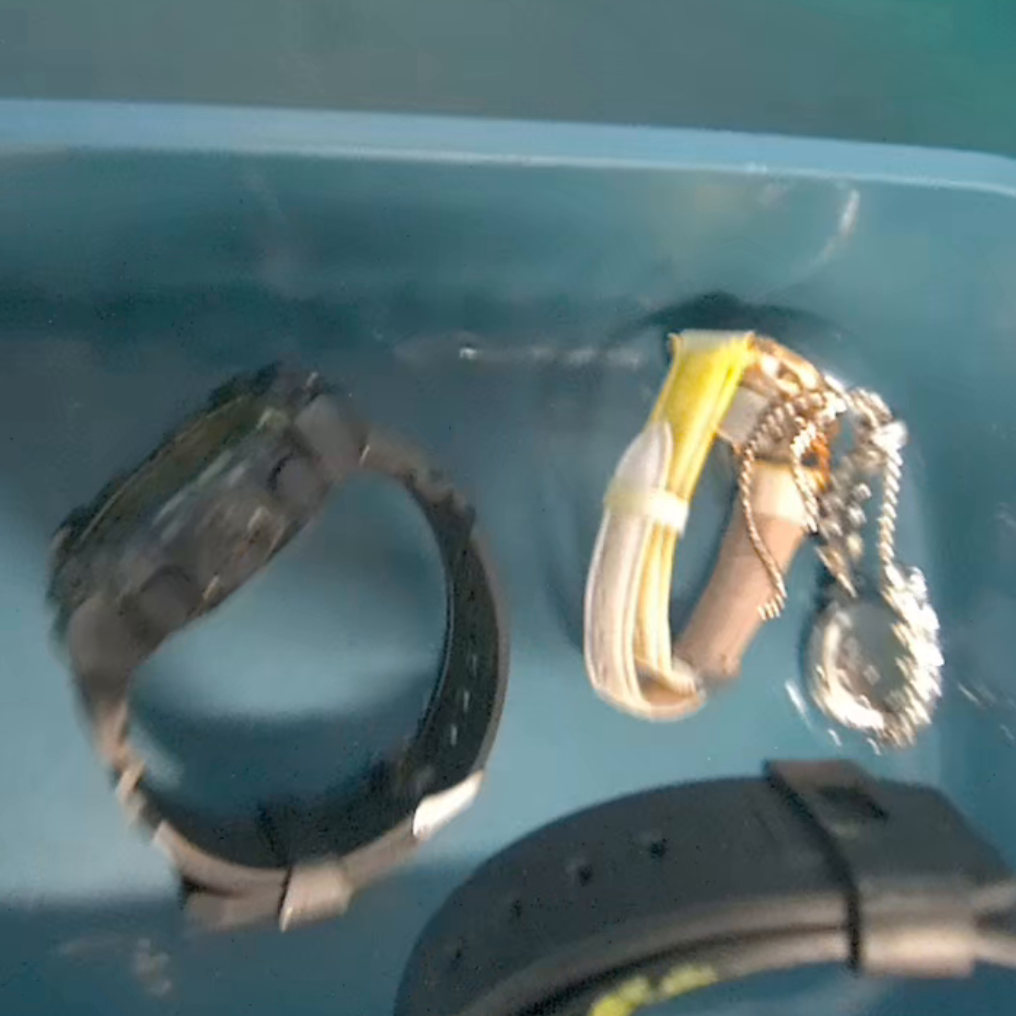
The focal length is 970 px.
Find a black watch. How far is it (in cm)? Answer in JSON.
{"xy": [208, 509], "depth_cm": 13.6}
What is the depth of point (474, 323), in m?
0.183
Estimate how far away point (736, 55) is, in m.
0.213
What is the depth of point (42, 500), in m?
0.169
